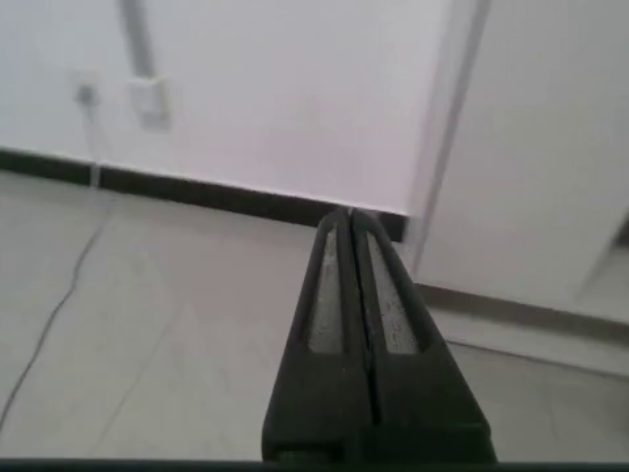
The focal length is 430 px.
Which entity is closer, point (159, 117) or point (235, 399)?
point (235, 399)

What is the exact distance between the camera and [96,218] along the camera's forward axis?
109.0cm

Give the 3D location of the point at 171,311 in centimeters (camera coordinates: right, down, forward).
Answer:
(-30.2, 15.8, 89.0)

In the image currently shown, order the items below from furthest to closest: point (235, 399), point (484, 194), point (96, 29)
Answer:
point (96, 29)
point (235, 399)
point (484, 194)

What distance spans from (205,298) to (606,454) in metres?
0.783

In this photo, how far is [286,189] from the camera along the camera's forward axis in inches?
41.68

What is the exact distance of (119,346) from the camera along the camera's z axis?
82.4 cm

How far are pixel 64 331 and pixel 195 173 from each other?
469 mm

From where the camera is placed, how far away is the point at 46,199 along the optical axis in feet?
3.727

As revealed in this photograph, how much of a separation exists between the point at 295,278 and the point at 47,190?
750 mm

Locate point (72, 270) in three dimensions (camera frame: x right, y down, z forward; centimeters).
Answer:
(-55.2, 7.9, 96.4)

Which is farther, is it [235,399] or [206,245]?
[206,245]

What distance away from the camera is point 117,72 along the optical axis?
969 mm

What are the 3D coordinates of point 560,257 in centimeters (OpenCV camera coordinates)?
(39.0, 3.5, 67.6)

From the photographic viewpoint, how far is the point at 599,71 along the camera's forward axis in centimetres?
50.5

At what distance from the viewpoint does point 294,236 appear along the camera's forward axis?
1.053 meters

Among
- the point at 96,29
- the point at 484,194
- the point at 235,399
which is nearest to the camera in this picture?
the point at 484,194

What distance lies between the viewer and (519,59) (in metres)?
0.514

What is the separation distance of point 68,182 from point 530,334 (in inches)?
47.73

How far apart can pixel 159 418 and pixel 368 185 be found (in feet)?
2.131

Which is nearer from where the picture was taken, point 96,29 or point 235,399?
point 235,399

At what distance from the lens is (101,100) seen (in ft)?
3.350

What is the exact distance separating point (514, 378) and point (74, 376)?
2.706ft
